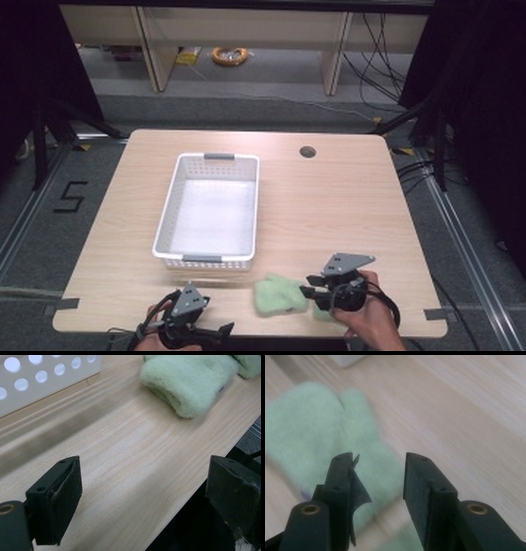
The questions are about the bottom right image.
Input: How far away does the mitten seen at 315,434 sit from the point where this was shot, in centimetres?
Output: 14.7 cm.
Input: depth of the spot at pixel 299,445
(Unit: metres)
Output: 0.145 m.
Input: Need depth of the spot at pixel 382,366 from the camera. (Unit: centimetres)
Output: 21.2 cm.
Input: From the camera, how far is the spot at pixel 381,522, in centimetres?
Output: 14.8 cm.
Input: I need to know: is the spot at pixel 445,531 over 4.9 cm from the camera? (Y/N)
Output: Y.
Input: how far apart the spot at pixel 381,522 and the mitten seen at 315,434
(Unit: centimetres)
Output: 7.1 cm.
